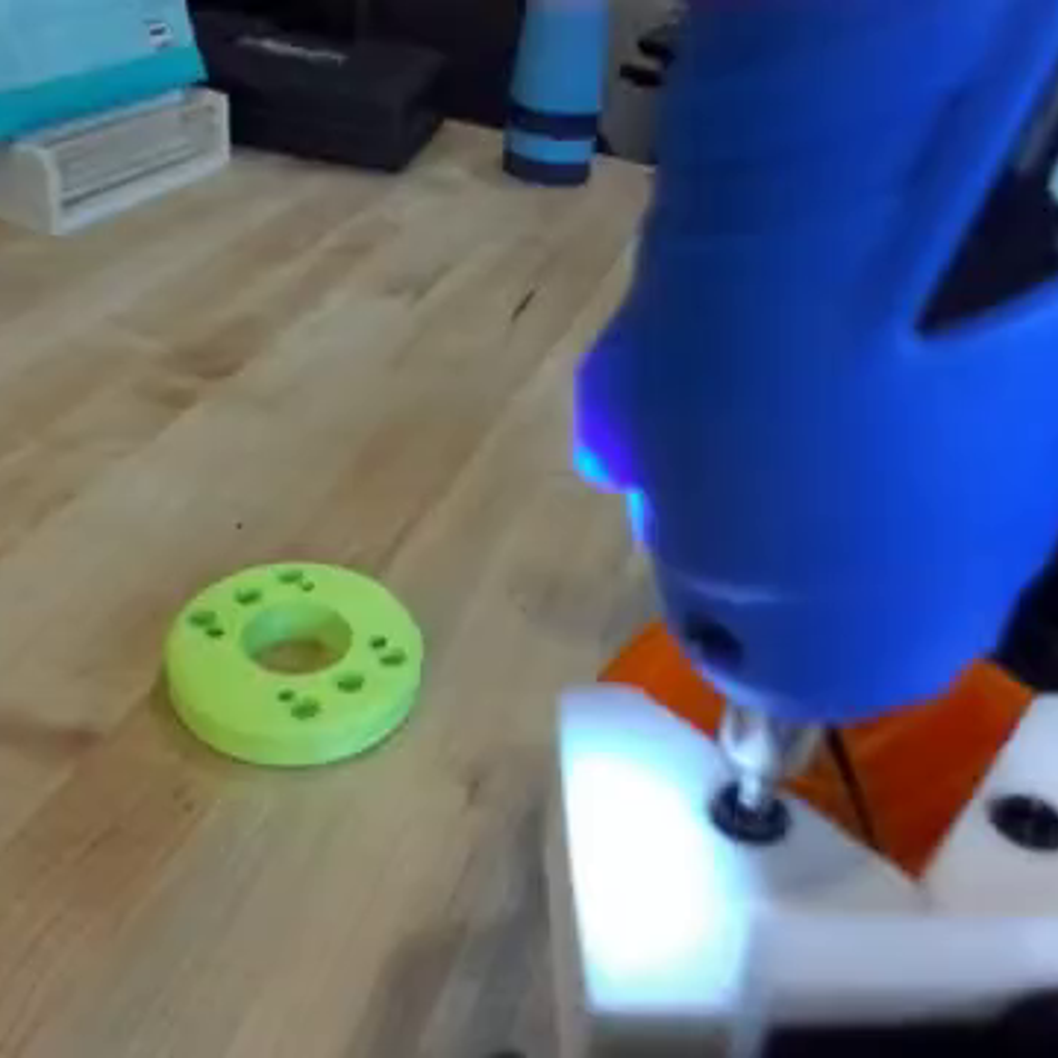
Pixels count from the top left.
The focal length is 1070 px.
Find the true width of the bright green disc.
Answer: Around 8.6 cm across.
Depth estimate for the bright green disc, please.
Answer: 39.6 cm.
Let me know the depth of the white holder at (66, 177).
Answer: Somewhere near 66.3 cm.
